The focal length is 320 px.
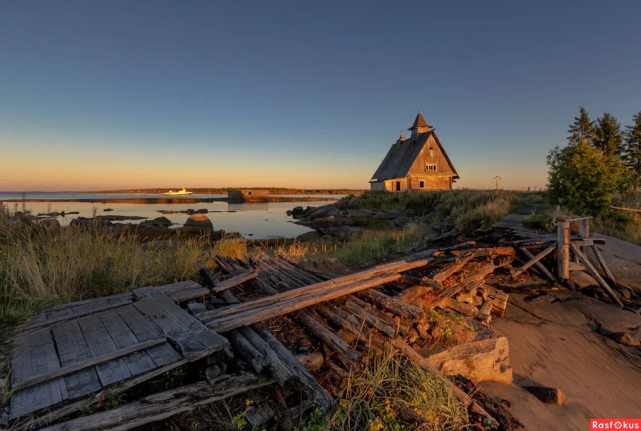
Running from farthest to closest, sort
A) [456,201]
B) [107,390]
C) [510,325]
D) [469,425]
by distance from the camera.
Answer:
1. [456,201]
2. [510,325]
3. [469,425]
4. [107,390]

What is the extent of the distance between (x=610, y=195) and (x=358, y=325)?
1422 centimetres

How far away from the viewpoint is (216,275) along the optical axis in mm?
6613

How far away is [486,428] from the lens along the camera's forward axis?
363 centimetres

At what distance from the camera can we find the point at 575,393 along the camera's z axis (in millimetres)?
5289

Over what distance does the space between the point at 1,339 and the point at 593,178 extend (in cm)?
1770

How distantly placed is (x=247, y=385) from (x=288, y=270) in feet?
11.8

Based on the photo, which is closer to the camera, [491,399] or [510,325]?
[491,399]

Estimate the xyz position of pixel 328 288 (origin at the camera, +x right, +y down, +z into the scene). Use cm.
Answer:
(13, 122, 534)

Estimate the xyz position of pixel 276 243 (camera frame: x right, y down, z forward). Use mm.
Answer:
(-2369, 1479, 17156)

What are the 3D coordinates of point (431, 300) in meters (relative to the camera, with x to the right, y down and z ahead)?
(2.20, 1.68, 6.33)

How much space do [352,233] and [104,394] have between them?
19.2 meters

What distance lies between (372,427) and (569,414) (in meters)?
3.73

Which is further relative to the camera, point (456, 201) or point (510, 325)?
point (456, 201)

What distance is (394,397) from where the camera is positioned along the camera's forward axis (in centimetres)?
354

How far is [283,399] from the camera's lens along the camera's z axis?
3.28 meters

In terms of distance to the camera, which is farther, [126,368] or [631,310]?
[631,310]

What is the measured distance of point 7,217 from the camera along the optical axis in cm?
692

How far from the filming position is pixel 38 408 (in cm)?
259

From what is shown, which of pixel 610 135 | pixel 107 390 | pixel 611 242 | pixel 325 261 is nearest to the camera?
pixel 107 390

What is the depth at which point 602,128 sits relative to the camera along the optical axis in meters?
49.2

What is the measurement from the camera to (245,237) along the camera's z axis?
21406 mm

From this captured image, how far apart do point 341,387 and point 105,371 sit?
7.90 ft
